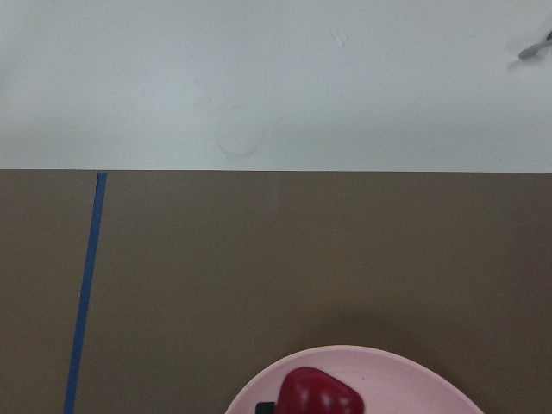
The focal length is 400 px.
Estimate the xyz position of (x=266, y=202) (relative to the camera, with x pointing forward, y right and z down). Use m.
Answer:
(0.322, -0.008, -0.005)

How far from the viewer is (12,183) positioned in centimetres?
40.7

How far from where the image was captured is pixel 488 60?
383 millimetres

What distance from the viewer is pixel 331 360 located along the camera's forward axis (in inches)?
10.53

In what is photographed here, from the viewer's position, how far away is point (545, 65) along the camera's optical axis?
14.43 inches

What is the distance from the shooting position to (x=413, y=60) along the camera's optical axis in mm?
404

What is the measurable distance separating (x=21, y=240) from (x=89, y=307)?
0.352 feet

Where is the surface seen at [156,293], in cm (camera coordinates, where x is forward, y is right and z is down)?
(33.8, -10.1, 7.2)

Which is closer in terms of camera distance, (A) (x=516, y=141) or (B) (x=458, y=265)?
(B) (x=458, y=265)

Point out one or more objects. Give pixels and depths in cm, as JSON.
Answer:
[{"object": "white bench", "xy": [276, 78], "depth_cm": 44.7}, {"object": "plate", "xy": [405, 380], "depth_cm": 25.8}, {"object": "chili", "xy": [316, 392], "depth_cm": 25.5}]

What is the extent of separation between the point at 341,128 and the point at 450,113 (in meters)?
0.105

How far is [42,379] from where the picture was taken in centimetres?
35.9

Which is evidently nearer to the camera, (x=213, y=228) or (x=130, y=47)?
(x=213, y=228)

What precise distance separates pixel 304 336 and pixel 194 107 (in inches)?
11.86

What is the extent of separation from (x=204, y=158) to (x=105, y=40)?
23.4 cm

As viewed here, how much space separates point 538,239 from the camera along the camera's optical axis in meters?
0.262

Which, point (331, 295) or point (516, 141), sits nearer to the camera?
point (331, 295)

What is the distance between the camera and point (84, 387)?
34.4 centimetres
